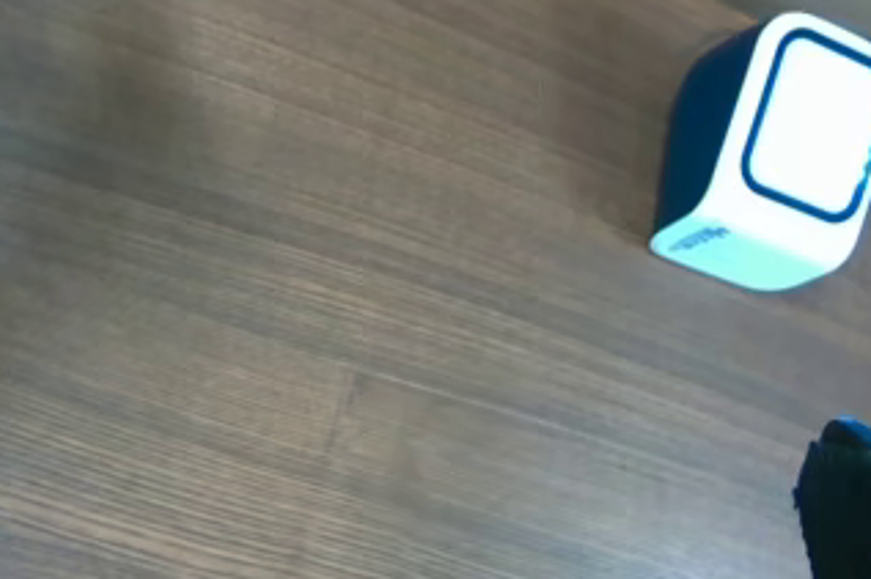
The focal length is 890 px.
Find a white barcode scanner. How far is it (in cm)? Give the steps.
Location: (787, 111)
Opposite edges: (704, 270), (851, 32)
Size in pixels = √((851 - 704)² + (270 - 32)²) = 280 px
Real size ≈ 13.8 cm
Depth = focal length · real size / size in pixels = 890 · 13.8 / 280 = 43.9 cm
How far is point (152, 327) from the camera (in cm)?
38.1
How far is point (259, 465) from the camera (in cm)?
37.9
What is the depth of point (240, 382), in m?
0.386
